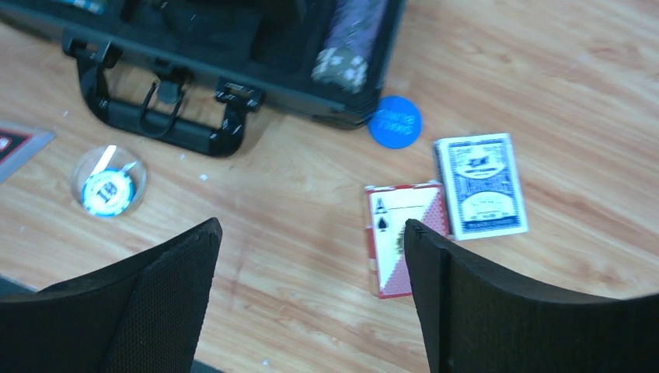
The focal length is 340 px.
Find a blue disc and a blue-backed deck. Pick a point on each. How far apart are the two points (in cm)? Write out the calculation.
Blue disc: pixel (395, 121), depth ≈ 30.8 cm
Blue-backed deck: pixel (480, 186), depth ≈ 29.1 cm
Difference across the image ≈ 9.3 cm
Depth difference = 30.8 − 29.1 = 1.7 cm
Distance = √(difference across the image² + depth difference²) = √(9.3² + 1.7²) = 9.5 cm
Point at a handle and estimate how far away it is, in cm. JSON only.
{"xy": [167, 116], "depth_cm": 27.3}
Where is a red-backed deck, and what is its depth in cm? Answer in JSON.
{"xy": [393, 260], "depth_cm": 27.3}
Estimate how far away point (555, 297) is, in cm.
6.3
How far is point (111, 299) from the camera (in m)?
0.072
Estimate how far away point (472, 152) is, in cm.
29.5
